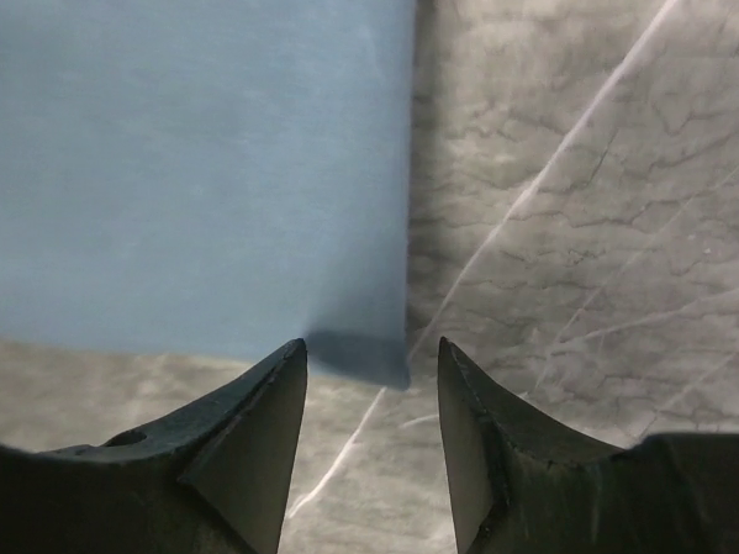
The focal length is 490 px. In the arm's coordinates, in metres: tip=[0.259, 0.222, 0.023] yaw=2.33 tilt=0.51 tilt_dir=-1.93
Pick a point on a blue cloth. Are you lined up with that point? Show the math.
Blue cloth: pixel (198, 161)
Where the gripper would land: (379, 338)
Offset right in the picture ~ -0.051 m
Offset up in the picture ~ 0.057 m
Picture right, in the arm's axes = (cos(yaw), sin(yaw)) = (cos(2.33), sin(2.33)) = (-0.688, 0.725)
Picture up, in the arm's axes = (-sin(yaw), cos(yaw)) = (-0.725, -0.688)
Move = offset right * picture right + offset up * picture up = -0.051 * (-0.688, 0.725) + 0.057 * (-0.725, -0.688) = (-0.006, -0.076) m
New position = tip + move = (0.259, 0.222) + (-0.006, -0.076) = (0.253, 0.146) m
Length of the move = sqrt((-0.006)**2 + (-0.076)**2) = 0.076 m
Lined up (within 0.02 m)? 0.076 >= 0.02, so no
